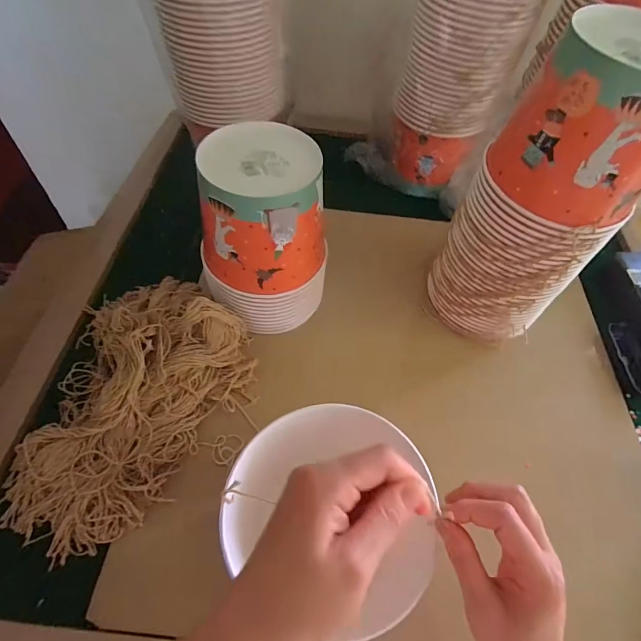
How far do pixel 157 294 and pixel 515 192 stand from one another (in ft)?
1.406

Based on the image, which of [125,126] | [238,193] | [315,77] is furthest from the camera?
[125,126]

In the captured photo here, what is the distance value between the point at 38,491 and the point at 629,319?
76.5 centimetres

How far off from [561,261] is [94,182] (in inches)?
51.83

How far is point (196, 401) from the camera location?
44.6 centimetres

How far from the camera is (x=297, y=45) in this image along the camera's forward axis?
2.434ft

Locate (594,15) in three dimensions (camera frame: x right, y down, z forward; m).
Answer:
(0.232, -0.258, 0.331)

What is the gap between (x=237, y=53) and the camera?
1.820 ft

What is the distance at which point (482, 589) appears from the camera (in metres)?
0.239

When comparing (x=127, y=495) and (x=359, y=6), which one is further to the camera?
(x=359, y=6)

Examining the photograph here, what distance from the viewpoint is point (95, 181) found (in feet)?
4.040

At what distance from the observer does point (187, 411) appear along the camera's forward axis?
439 millimetres

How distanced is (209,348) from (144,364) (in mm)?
72

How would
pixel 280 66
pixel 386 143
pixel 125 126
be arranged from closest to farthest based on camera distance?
pixel 280 66 < pixel 386 143 < pixel 125 126

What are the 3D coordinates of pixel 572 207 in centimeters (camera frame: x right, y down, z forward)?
(23.7, -10.6, 36.8)

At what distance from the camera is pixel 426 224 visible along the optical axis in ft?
2.000

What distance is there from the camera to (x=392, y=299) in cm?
64.2

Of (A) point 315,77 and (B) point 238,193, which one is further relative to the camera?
(A) point 315,77

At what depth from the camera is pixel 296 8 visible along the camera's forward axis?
70.9 cm

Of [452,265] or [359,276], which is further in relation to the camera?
[359,276]

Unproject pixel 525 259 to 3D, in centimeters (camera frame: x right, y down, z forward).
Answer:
(22.3, -6.6, 42.5)

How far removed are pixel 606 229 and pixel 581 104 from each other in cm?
12.8

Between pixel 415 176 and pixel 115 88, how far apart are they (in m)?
1.046
